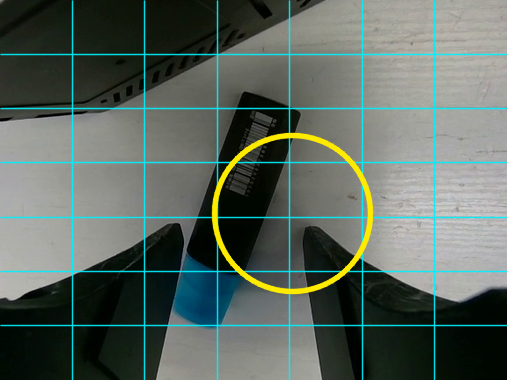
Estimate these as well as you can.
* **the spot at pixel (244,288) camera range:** 6.5in
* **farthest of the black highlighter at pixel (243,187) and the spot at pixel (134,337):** The black highlighter at pixel (243,187)
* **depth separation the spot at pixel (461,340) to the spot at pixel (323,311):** 2.5in
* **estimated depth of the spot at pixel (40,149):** 6.7in
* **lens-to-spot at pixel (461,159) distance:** 5.1in
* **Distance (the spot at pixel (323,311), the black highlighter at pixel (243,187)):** 2.2in
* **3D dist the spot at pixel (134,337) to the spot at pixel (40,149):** 4.8in
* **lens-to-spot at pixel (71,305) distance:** 2.5in
